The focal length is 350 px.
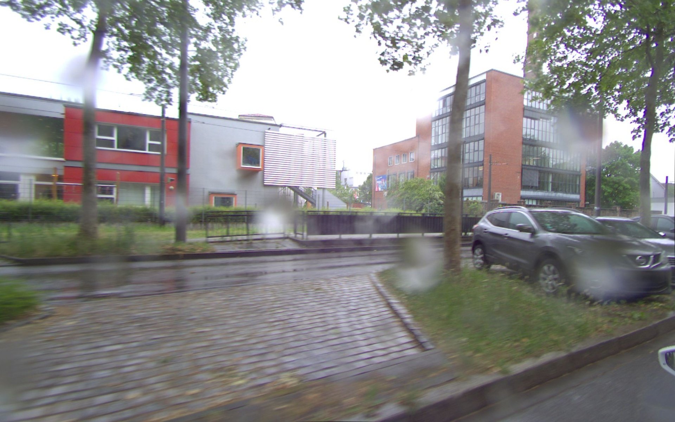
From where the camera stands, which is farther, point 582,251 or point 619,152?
point 619,152

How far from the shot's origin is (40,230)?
870 centimetres

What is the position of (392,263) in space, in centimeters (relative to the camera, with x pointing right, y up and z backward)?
(116, -104, -757)

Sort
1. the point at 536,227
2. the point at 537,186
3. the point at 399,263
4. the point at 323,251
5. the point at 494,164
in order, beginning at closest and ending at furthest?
1. the point at 536,227
2. the point at 399,263
3. the point at 323,251
4. the point at 494,164
5. the point at 537,186

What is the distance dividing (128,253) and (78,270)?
1.34 m

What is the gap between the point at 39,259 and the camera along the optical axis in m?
8.37

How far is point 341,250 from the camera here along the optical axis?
511 inches

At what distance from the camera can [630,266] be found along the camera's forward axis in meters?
5.23

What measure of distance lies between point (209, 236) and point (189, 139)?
1541 cm

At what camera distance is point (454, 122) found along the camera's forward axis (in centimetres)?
617

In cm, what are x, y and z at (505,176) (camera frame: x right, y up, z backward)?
(2010, 437, -4216)

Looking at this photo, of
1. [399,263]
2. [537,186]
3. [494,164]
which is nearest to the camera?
[399,263]

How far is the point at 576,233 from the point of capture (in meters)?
5.75

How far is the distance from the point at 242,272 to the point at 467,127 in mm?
9114

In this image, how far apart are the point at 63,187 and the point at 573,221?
83.8ft

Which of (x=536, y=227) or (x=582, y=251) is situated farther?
(x=536, y=227)

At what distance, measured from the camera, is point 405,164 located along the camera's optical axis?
54.8m

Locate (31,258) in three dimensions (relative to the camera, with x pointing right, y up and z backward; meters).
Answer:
(-7.43, -1.04, -8.33)

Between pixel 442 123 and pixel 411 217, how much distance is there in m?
9.20

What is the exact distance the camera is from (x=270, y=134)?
26.6 m

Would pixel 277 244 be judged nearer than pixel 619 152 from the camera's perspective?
Yes

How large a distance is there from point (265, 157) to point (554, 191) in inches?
1567

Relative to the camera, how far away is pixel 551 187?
46256 millimetres
